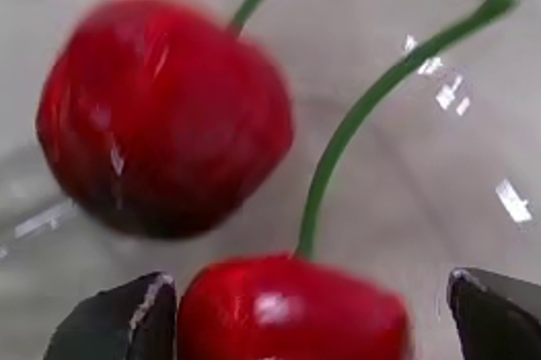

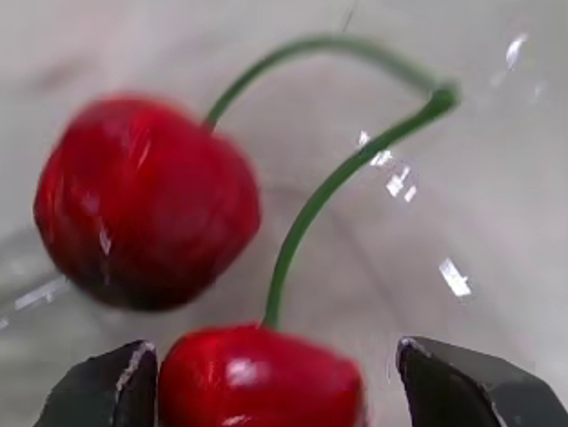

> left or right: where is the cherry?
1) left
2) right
1) left
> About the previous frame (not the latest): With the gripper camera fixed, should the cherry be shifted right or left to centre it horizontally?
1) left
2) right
2) right
